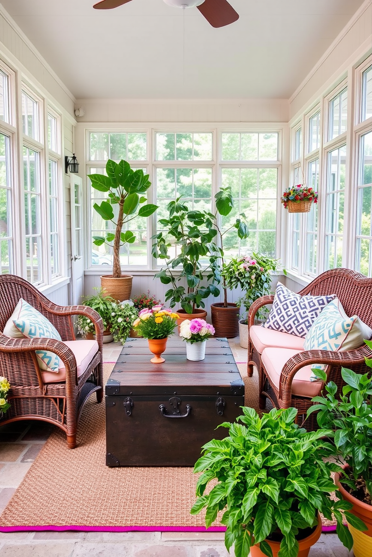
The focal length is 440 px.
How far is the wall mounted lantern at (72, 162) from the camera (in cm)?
550.4
